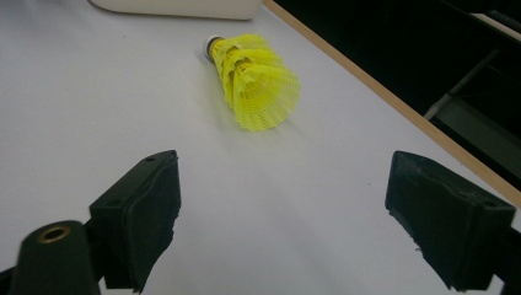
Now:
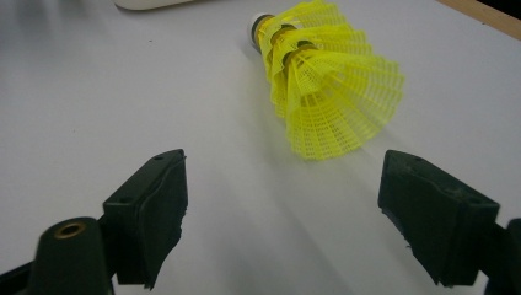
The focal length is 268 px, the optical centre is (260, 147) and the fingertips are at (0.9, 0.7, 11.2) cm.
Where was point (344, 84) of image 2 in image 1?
[268, 87]
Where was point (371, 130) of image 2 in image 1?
[282, 117]
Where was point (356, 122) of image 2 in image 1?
[273, 111]
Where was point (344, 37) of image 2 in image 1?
[270, 59]
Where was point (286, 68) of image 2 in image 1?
[234, 71]
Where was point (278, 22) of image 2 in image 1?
[229, 43]
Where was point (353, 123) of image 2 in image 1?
[271, 112]
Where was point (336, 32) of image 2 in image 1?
[265, 55]
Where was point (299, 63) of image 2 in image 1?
[242, 69]
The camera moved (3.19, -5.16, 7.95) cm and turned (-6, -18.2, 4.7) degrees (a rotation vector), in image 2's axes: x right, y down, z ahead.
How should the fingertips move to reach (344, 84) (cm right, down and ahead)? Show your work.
In image 1: (268, 87)
Lens distortion: small
Corrected for the turn = (268, 87) rotated by (6, 18.2, -4.7) degrees = (352, 48)
Shift in y = 48 - 84 = -36 px
Pixels from centre = 48 - 147 = -99 px
Depth = (focal length · move down - pixels from centre · move ahead) / shift = (268 · (-5.16) - (-99) · 7.95) / (-36) = (-1382.88 - (-787.05)) / (-36) = -595.83 / (-36) = 16.6 cm
Right of the camera = (x - centre x) · depth / focal length = (344 - 260) · 16.6 / 268 = 5.2 cm
Down from the camera = (y - centre y) · depth / focal length = (84 - 147) · 16.6 / 268 = -3.9 cm
From the fingertips = (right, down, depth) - fingertips = (5.2, -3.9, 16.6) - (0.9, 0.7, 11.2) = (4.3, -4.6, 5.4) cm
Between the fingers? no
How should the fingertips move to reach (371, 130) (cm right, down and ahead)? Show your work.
In image 1: (282, 117)
Lens distortion: small
Corrected for the turn = (282, 117) rotated by (6, 18.2, -4.7) degrees = (370, 79)
Shift in y = 79 - 130 = -51 px
Pixels from centre = 79 - 147 = -68 px
Depth = (focal length · move down - pixels from centre · move ahead) / shift = (268 · (-5.16) - (-68) · 7.95) / (-51) = (-1382.88 - (-540.6)) / (-51) = -842.28 / (-51) = 16.5 cm
Right of the camera = (x - centre x) · depth / focal length = (371 - 260) · 16.5 / 268 = 6.8 cm
Down from the camera = (y - centre y) · depth / focal length = (130 - 147) · 16.5 / 268 = -1.0 cm
From the fingertips = (right, down, depth) - fingertips = (6.8, -1.0, 16.5) - (0.9, 0.7, 11.2) = (5.9, -1.7, 5.3) cm
Between the fingers? no
